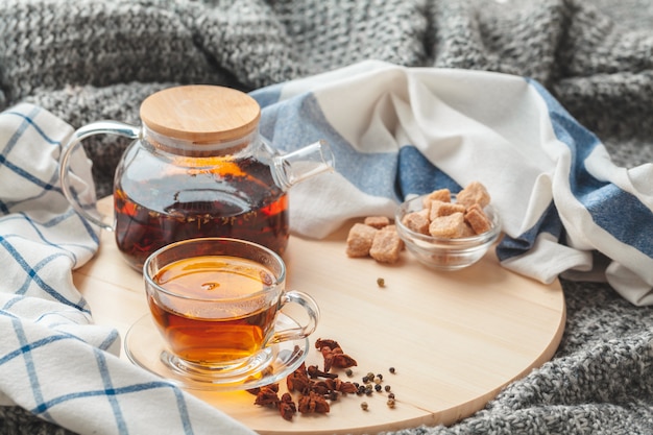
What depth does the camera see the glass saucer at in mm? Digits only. 1014
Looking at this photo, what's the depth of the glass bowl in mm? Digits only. 1168
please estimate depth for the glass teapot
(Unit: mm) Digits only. 1122
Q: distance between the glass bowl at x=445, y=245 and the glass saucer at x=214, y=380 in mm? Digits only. 246
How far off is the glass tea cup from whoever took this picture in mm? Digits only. 982
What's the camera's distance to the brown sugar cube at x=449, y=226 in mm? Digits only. 1160
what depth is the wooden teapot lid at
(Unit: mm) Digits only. 1130
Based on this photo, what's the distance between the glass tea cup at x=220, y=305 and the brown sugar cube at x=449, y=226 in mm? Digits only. 248
